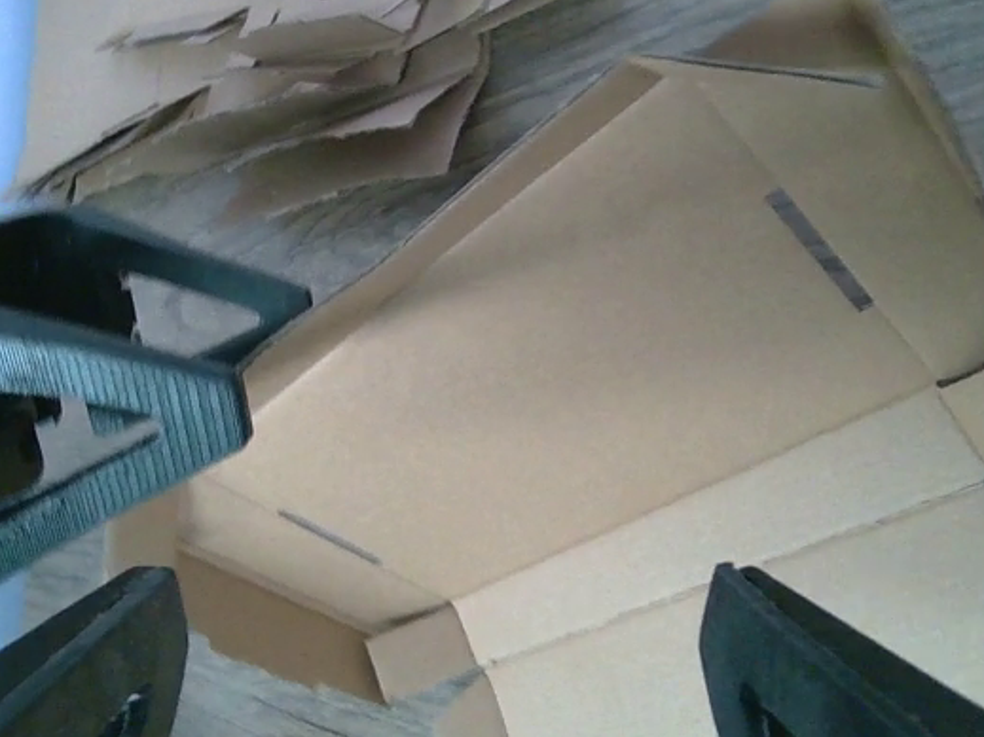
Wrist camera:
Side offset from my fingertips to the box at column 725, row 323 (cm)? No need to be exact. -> Right 7cm
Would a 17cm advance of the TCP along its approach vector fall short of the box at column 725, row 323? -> No
